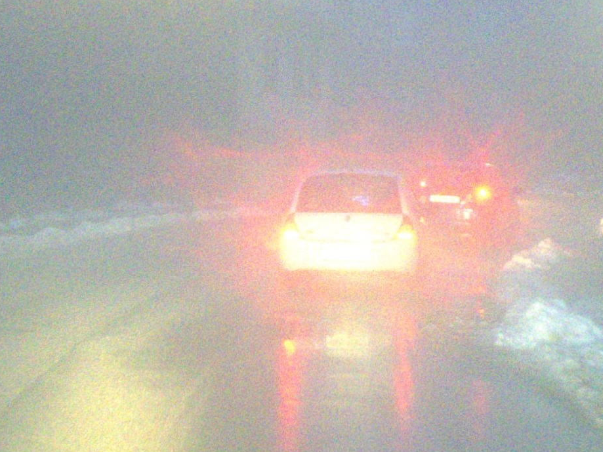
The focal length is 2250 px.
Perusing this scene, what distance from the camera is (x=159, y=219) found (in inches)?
85.8

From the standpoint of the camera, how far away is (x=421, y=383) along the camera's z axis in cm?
2433

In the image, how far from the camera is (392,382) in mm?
24352

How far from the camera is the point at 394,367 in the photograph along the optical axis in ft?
80.0
